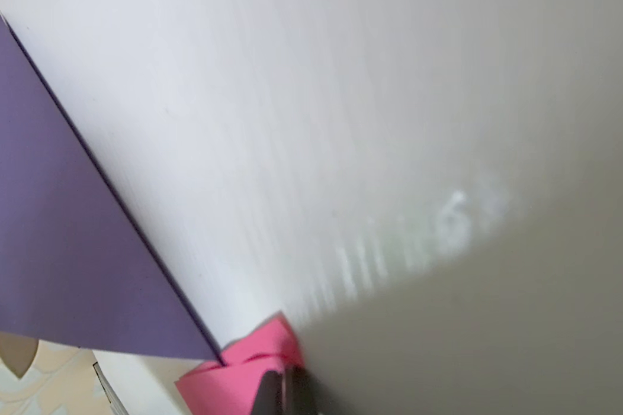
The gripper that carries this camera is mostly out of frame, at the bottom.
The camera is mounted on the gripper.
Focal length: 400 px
how far should the hand go to the side and up or down to be in front of the pink paper seen at x=227, y=398
Answer:
Left by 18 millimetres and down by 35 millimetres
Along the gripper's pointing direction, how far is the fingertip plane from the pink paper seen at x=227, y=398?
Answer:
~24 millimetres
